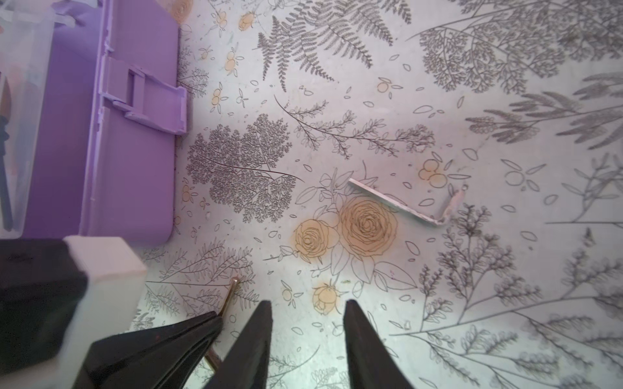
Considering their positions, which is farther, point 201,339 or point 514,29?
point 201,339

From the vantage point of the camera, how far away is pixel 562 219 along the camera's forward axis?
111mm

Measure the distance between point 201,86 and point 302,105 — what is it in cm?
12.7

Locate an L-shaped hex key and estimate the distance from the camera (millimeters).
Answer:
(394,203), 140 millimeters

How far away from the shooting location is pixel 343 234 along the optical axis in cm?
15.4

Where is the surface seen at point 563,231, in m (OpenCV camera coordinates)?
(0.130, 0.020, 0.110)

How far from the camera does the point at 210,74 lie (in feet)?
0.762

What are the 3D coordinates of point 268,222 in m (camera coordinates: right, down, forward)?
(-0.033, 0.025, 0.179)

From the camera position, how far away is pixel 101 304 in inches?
3.05

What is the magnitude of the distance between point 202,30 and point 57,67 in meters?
0.182

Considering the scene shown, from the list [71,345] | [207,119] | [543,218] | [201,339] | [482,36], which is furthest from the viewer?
[207,119]

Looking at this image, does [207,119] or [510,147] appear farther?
[207,119]

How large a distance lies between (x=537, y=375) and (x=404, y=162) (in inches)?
4.72

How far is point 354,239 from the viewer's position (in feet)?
0.494

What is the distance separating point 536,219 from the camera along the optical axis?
0.378 ft

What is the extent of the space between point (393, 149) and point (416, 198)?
1.35 inches

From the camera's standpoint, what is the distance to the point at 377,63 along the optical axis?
0.530ft

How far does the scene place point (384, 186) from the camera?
0.484 feet
